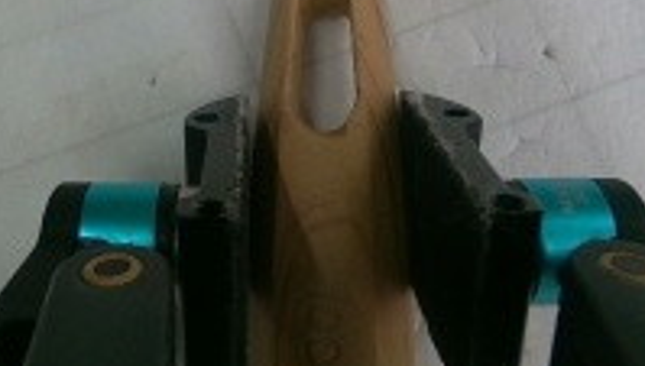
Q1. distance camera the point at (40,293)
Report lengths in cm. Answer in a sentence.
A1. The distance from the camera to the point at (40,293) is 6.6 cm.

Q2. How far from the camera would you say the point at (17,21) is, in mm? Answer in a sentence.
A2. The point at (17,21) lies at roughly 109 mm from the camera.

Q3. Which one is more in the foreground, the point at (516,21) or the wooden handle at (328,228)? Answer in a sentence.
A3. From the camera's viewpoint, the closer of the point at (516,21) and the wooden handle at (328,228) is the wooden handle at (328,228).

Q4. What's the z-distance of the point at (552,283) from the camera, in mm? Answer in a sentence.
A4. The range from the camera to the point at (552,283) is 74 mm.

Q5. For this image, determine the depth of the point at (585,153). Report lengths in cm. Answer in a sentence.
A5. The point at (585,153) appears at a camera distance of 11.8 cm.

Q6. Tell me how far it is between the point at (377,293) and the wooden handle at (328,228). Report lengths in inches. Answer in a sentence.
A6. The direct distance between the point at (377,293) and the wooden handle at (328,228) works out to 0.4 in.

